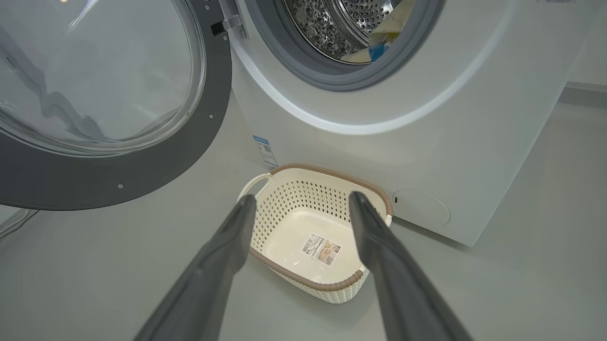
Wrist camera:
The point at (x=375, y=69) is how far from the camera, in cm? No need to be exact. 34cm.
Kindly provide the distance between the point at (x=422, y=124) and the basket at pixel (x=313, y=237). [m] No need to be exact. Just about 0.34m.
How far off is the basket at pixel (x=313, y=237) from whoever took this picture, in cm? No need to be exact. Its depth is about 54cm.
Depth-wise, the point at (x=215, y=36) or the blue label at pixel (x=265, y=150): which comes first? The point at (x=215, y=36) is in front.
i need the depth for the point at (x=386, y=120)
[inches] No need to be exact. 15in or so.
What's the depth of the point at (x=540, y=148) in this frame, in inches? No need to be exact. The depth is 23in.
